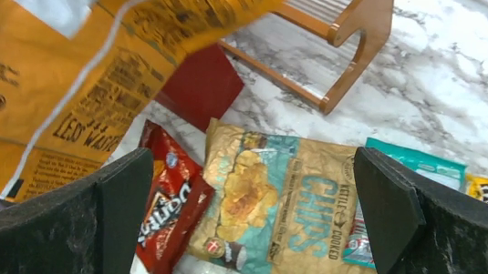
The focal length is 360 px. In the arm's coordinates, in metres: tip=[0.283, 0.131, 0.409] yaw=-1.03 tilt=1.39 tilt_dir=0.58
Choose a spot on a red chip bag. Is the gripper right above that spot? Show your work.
Red chip bag: at (180, 196)
Where the gripper would land: (325, 259)
Offset right in the image ≈ -0.212 m
Offset up in the image ≈ 0.096 m
Image right, in the arm's axes = (cos(yaw), sin(yaw)) = (cos(-1.03), sin(-1.03)) = (0.515, -0.857)
Image up, in the arm's axes = (-sin(yaw), cos(yaw)) = (0.857, 0.515)
Move = offset right * image right + offset up * image up = -0.212 * (0.515, -0.857) + 0.096 * (0.857, 0.515) = (-0.027, 0.231) m
Target = tip + move = (0.283, 0.131) + (-0.027, 0.231) = (0.256, 0.362) m
Distance to move = sqrt((-0.027)^2 + 0.231^2) = 0.233 m
Lined up (within 0.02 m)? 0.233 >= 0.02, so no
